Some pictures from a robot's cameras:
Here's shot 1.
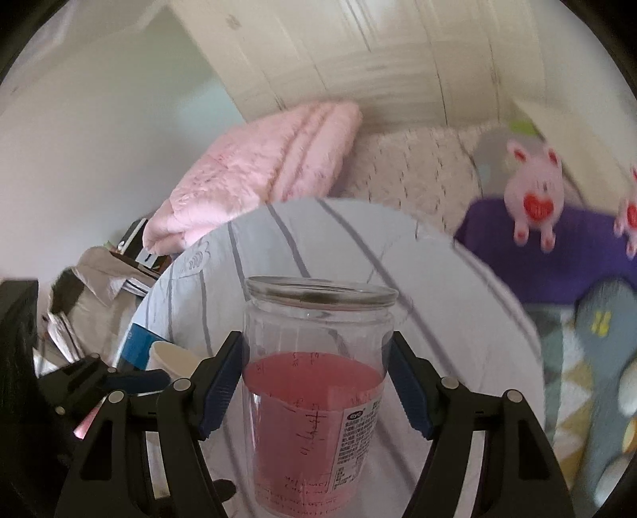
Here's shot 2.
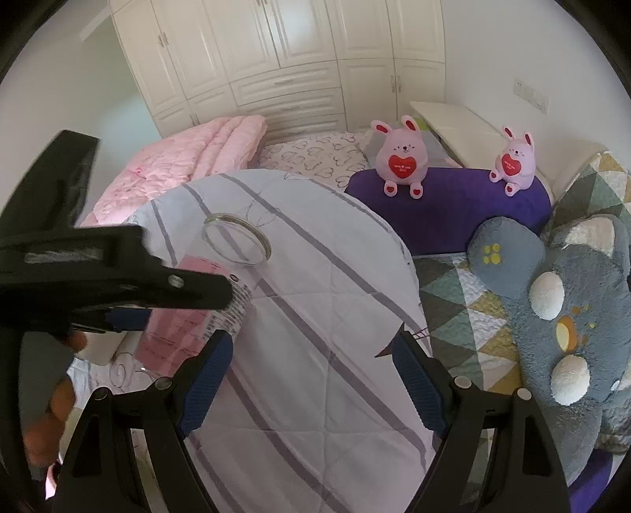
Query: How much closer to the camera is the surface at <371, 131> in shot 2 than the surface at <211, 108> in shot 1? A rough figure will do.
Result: 956 millimeters
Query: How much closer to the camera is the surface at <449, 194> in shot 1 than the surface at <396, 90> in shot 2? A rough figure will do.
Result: 543 millimeters
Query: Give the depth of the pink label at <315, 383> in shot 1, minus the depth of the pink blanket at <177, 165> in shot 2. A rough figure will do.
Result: -801 millimeters
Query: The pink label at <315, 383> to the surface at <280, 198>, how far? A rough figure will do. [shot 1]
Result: 762 millimeters
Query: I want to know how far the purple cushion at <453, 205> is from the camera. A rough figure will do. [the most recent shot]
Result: 456 millimeters
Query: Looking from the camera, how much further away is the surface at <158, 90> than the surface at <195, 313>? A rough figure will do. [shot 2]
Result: 1125 millimeters
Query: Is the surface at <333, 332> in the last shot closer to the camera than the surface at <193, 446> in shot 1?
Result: No
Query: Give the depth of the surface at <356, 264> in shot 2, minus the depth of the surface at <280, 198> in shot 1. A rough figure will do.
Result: -567 millimeters
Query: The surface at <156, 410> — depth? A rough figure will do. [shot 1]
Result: 61 millimeters
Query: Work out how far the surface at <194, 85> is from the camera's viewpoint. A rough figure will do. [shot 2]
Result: 1297 millimeters
